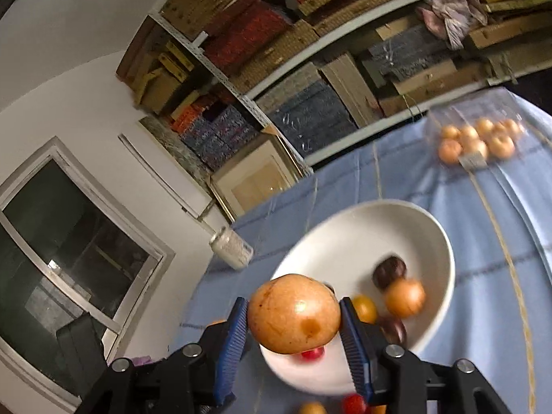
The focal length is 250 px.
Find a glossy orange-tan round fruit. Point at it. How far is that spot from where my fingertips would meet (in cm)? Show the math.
Where the fingertips would meet: at (294, 310), depth: about 12.9 cm
Glossy orange-tan round fruit: at (292, 311), depth: about 10.3 cm
Forward = object depth - fingertip depth = 10.3 - 12.9 = -2.6 cm
Right of the fingertips: about -0.1 cm
Down from the fingertips: about -0.7 cm
Distance = sqrt(forward^2 + right^2 + down^2) = sqrt((-2.6)^2 + (-0.1)^2 + (-0.7)^2) = 2.7 cm
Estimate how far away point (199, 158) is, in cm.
164.0
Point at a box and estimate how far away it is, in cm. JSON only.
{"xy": [341, 72], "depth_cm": 99.7}
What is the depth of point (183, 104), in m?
1.36
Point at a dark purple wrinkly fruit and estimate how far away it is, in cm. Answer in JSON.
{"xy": [392, 267], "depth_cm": 24.3}
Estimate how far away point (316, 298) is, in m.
0.11
